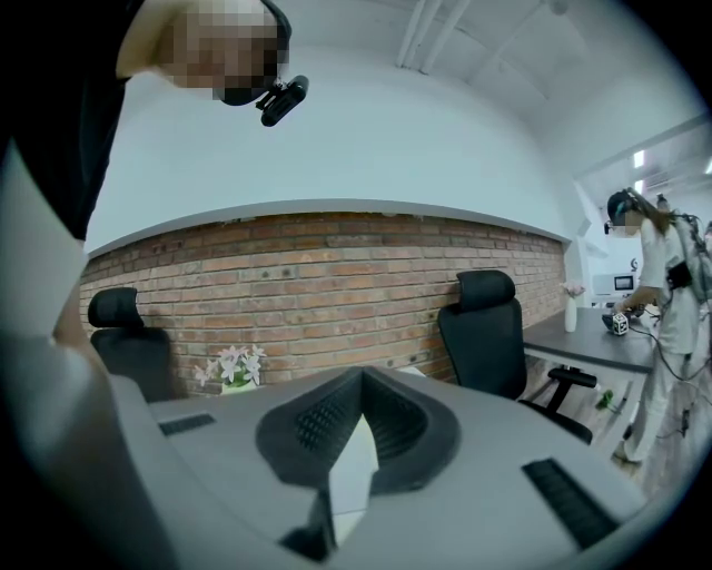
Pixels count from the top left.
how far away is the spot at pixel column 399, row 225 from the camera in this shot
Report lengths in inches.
Approximately 29.5 in.

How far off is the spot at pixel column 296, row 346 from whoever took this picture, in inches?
The depth is 24.4 in.

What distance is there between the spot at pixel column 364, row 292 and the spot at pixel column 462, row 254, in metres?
approx 0.574 m

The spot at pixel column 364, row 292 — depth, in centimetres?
The camera is 69.2 cm from the spot at pixel column 364, row 292.

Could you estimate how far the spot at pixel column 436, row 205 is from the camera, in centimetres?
I'd estimate 63.4 cm.

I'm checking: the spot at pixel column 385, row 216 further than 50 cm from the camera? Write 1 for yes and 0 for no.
1

